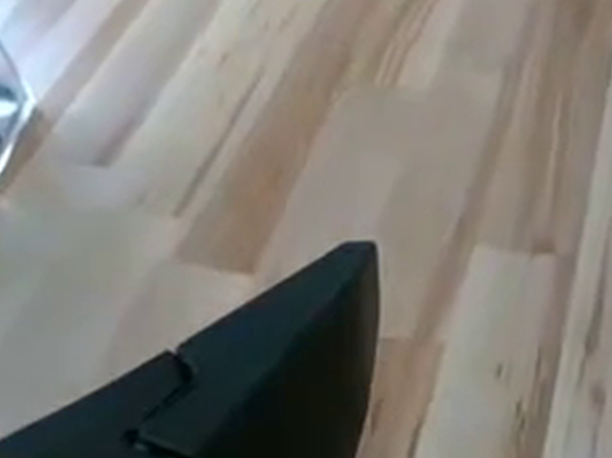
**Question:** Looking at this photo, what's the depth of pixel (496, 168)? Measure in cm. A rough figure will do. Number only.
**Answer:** 38

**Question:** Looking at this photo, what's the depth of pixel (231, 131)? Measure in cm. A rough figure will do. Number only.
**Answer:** 43

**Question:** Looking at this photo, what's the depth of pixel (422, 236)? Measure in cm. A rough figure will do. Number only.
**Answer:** 36

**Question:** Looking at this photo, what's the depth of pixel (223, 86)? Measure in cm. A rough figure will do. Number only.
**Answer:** 45

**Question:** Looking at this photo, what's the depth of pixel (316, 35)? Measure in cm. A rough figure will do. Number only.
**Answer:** 46

